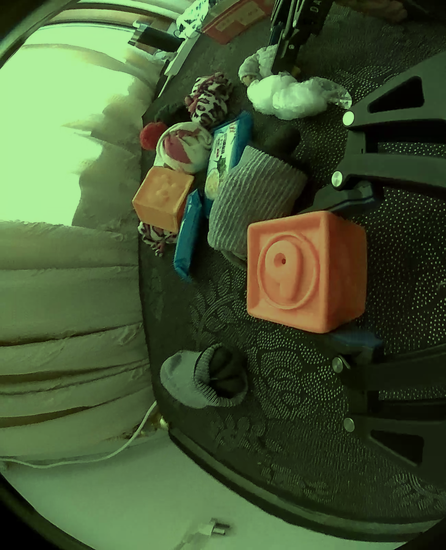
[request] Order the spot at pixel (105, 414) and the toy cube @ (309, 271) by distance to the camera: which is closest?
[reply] the toy cube @ (309, 271)
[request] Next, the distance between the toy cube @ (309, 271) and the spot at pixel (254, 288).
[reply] around 0.034 m
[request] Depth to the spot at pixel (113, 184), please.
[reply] around 0.387 m
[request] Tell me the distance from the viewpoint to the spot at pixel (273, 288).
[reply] around 0.101 m
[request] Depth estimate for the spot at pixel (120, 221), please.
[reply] around 0.407 m
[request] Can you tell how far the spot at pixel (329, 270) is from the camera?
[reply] around 0.082 m
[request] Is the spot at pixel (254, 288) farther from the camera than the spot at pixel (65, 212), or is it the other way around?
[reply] the spot at pixel (65, 212)
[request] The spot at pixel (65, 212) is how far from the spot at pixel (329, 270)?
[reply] around 0.471 m
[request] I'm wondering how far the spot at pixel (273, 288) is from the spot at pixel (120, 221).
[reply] around 0.435 m
